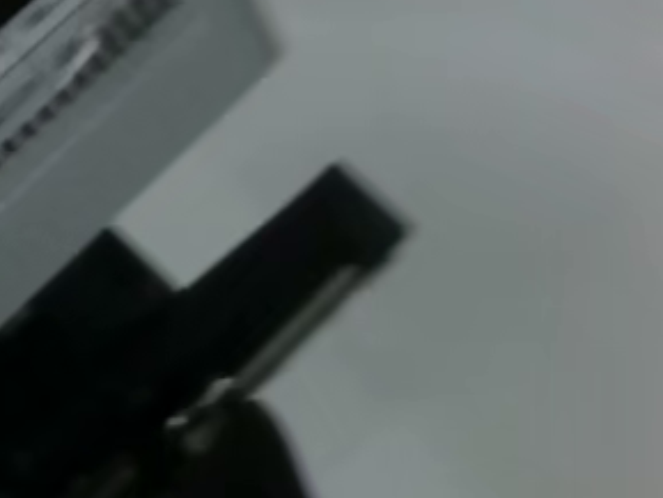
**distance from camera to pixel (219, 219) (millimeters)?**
roughly 492 millimeters

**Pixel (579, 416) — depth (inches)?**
roughly 14.6 inches

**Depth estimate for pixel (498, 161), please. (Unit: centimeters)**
roughly 45.3 centimeters

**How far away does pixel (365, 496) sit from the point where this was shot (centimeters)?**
roughly 37.9 centimeters

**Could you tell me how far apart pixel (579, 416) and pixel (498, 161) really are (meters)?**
roughly 0.110 meters

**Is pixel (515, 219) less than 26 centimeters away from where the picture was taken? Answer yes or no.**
no

